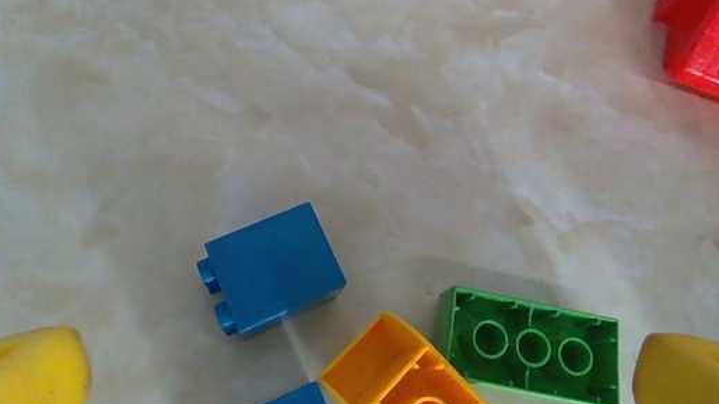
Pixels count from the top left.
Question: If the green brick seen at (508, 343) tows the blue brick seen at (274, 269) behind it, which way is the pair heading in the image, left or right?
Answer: Right.

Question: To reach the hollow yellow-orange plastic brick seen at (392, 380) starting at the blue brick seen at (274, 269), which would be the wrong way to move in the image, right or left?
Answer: Left.

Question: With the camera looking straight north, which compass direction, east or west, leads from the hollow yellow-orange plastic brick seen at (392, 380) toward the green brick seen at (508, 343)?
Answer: East.

